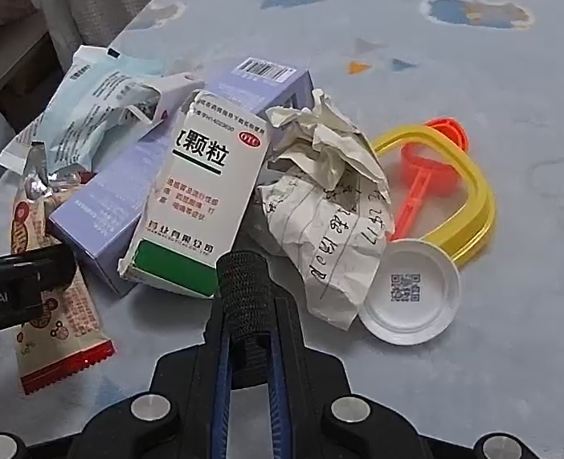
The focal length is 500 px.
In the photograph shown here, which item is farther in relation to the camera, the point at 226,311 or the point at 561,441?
the point at 561,441

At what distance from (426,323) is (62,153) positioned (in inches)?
8.83

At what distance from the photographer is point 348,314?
0.568ft

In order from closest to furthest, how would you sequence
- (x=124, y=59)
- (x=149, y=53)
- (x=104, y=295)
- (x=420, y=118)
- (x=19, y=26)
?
(x=104, y=295) < (x=420, y=118) < (x=124, y=59) < (x=149, y=53) < (x=19, y=26)

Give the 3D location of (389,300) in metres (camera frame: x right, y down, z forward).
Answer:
(0.042, 0.028, 0.190)

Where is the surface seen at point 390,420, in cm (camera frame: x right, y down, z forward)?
(1.8, 3.1, 7.5)

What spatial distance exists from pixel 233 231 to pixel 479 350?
0.358 feet

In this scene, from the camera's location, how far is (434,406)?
16.9 centimetres

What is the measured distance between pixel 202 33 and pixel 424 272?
28.0cm

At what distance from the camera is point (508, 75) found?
280 mm

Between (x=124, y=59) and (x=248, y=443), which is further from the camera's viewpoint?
(x=124, y=59)

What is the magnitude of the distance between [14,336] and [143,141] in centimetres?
11.9

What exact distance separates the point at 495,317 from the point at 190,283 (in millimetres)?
123

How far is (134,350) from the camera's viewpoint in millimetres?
203

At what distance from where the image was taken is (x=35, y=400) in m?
0.191

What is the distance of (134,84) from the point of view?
29.6 cm

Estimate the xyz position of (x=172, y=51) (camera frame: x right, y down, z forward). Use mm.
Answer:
(-84, -137, 359)

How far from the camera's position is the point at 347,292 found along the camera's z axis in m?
0.170

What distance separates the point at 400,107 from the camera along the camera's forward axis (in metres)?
0.276

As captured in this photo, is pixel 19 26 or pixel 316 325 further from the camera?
pixel 19 26

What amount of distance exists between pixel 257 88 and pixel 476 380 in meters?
0.179

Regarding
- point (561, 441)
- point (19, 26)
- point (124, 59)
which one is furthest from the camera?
point (19, 26)

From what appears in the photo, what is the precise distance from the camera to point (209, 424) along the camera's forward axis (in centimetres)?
7.7
